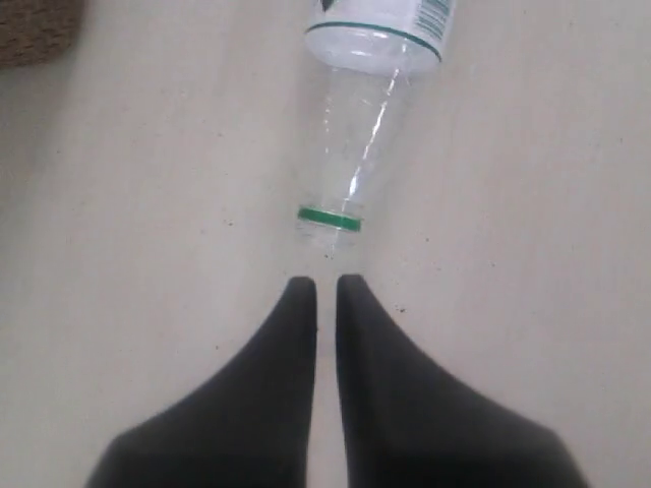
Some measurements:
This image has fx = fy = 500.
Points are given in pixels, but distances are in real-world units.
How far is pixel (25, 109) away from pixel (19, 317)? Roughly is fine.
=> ~0.13 m
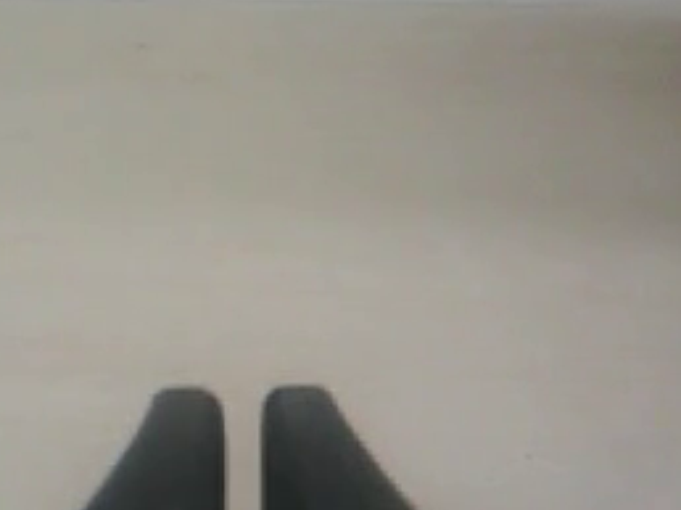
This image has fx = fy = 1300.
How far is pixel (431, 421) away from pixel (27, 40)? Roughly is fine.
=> ~0.33 m
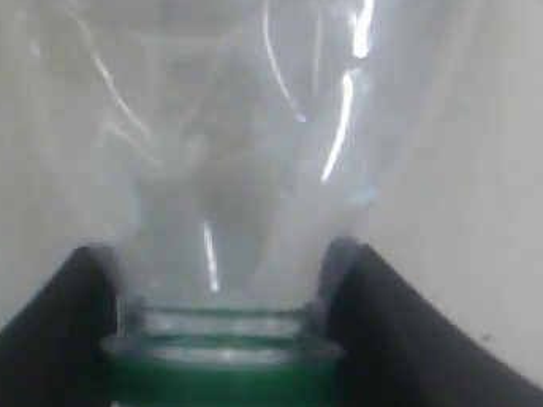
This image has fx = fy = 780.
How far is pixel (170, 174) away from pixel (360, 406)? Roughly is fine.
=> ~0.05 m
